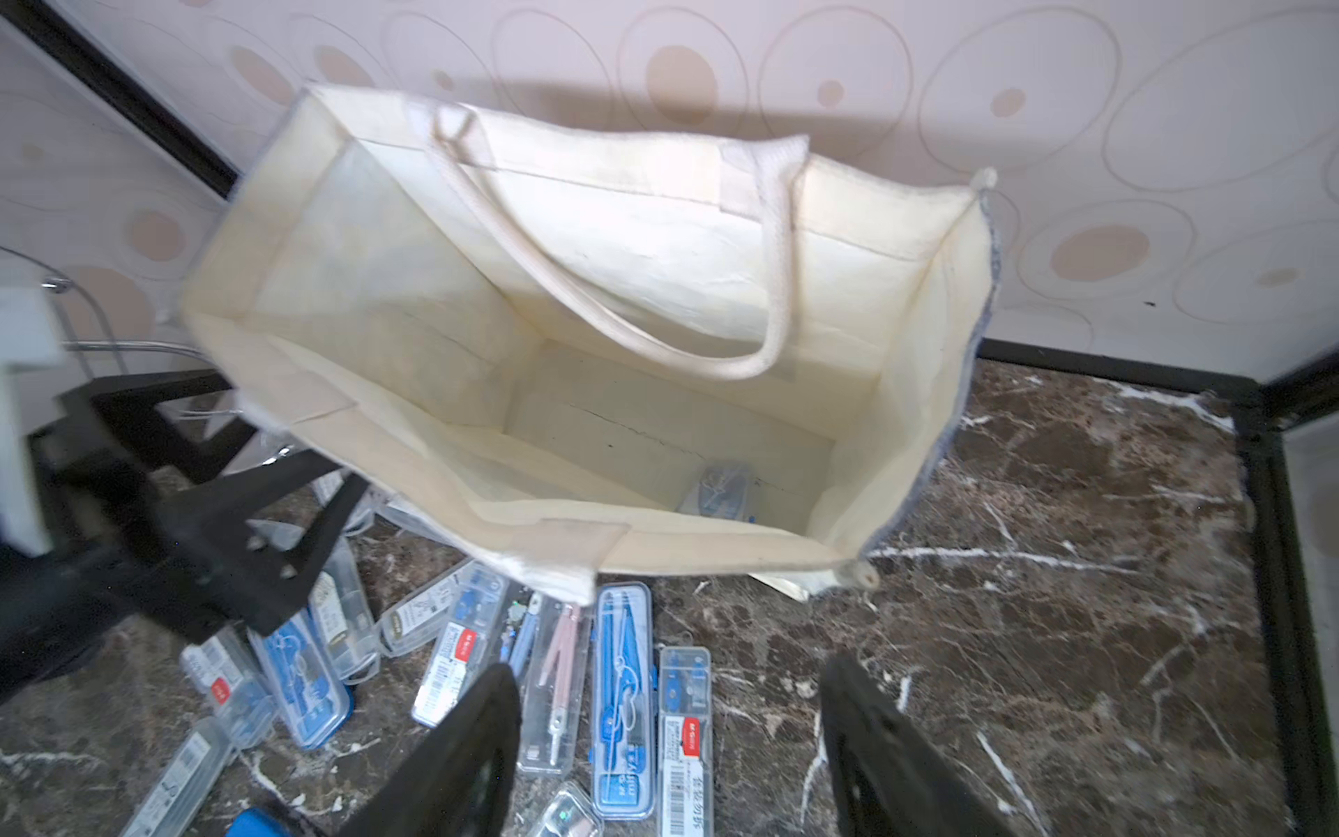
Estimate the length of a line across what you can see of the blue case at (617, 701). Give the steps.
Physical span ≈ 5.0 cm
Edge pixels: (593, 702), (654, 701)
Span in pixels = √((654 - 593)² + (702 - 701)²) = 61 px
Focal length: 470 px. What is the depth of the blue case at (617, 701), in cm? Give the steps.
Distance = focal length × physical span / span in pixels = 470 × 5.0 / 61 = 38.5 cm
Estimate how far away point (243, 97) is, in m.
0.508
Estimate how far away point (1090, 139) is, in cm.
30.5
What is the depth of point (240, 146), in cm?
58.1
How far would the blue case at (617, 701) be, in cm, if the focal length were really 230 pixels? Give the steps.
Distance = focal length × physical span / span in pixels = 230 × 5.0 / 61 = 18.9 cm
